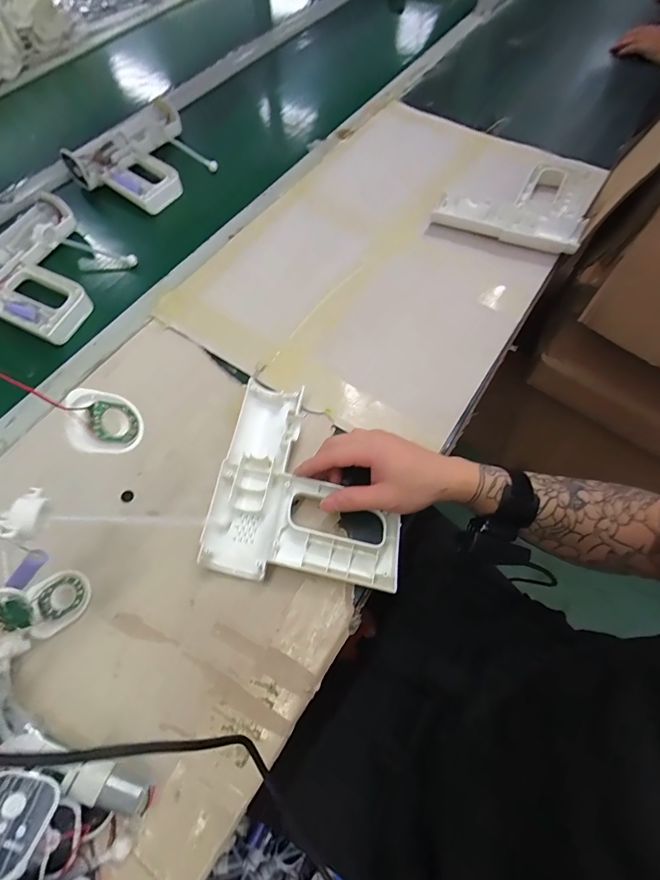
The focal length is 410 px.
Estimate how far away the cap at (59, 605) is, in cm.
37.5
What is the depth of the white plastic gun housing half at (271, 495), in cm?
42.3
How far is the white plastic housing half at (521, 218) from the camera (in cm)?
60.6
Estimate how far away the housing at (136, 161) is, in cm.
68.1
